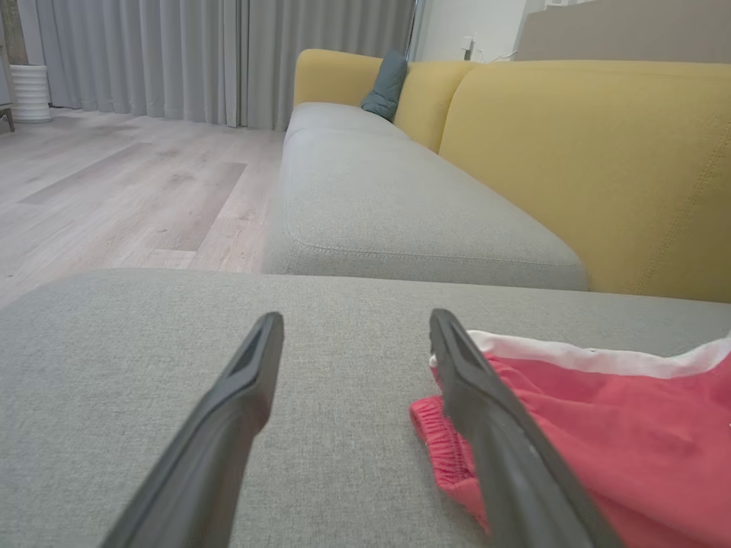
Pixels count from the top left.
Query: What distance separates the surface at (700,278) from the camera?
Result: 24.0 inches
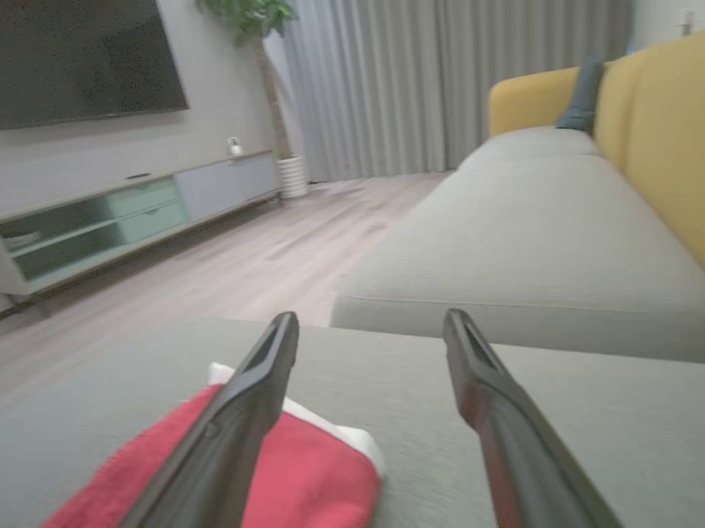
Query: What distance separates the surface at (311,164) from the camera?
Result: 168.3 inches
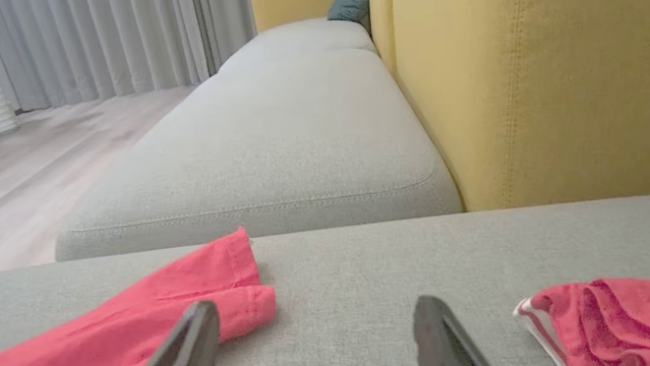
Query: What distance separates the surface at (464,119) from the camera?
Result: 25.0 inches
